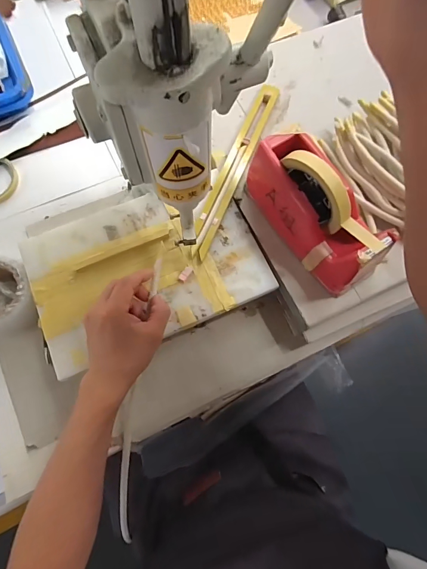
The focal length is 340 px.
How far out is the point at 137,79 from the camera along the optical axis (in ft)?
0.676

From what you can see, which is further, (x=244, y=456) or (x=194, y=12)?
(x=194, y=12)

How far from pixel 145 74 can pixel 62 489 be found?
379mm

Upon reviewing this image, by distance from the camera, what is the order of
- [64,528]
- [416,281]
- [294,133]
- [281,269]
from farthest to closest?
[281,269], [294,133], [64,528], [416,281]

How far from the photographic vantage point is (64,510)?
34.6 centimetres

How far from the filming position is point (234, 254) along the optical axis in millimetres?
461

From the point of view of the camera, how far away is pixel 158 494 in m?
0.565

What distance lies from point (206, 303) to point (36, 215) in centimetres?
31.5

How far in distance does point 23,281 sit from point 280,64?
1.704ft

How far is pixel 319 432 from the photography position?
610 mm

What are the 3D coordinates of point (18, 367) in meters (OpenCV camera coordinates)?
(-0.268, 0.114, 0.470)

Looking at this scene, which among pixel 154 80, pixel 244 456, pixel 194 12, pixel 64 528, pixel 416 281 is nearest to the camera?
pixel 154 80

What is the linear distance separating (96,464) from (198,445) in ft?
0.566

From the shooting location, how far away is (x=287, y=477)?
487 mm

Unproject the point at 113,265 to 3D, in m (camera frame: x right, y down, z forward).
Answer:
(-0.133, -0.026, 0.453)

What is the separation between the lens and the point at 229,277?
0.452 metres

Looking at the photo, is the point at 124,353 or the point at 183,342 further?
the point at 183,342

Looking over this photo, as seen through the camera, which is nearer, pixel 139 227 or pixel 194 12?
pixel 139 227

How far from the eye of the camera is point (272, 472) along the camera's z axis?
49.8 centimetres

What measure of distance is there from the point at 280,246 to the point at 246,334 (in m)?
0.135

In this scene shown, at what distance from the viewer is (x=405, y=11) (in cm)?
13.9

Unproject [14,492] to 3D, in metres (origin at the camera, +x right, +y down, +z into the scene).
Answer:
(-0.245, 0.257, 0.423)

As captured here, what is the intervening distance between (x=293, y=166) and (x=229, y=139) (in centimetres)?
17.2
